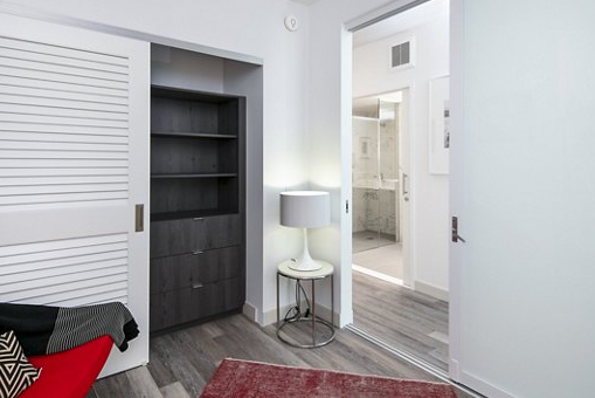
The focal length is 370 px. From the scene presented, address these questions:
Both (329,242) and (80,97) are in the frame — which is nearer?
(80,97)

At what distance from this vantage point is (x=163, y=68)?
10.2 ft

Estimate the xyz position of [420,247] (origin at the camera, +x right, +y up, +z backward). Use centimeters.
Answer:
(126, -50, -389)

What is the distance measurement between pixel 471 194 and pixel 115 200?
6.99 ft

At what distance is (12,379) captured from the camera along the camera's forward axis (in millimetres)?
1499

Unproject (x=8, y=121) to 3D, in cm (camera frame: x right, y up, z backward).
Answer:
(-151, 41, -188)

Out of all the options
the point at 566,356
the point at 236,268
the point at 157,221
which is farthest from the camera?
the point at 236,268

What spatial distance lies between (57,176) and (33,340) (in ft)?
2.84

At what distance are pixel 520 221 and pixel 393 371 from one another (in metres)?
1.18

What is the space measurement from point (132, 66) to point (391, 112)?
342cm

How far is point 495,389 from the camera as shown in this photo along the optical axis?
6.85ft

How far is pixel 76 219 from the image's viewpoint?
82.5 inches

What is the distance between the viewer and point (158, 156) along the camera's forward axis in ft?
10.2

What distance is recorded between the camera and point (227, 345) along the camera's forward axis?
2.65 m

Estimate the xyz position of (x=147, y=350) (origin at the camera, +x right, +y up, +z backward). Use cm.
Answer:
(-98, -99, -238)

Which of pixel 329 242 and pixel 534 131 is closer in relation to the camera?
pixel 534 131

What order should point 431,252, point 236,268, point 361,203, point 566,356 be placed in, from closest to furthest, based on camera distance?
point 566,356, point 236,268, point 431,252, point 361,203

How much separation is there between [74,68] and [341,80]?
183cm

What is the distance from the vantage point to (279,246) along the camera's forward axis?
3108 mm

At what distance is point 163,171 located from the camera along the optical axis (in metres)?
3.17

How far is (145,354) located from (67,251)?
0.84 metres

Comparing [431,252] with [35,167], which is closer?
[35,167]

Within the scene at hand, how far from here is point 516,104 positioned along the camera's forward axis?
198cm
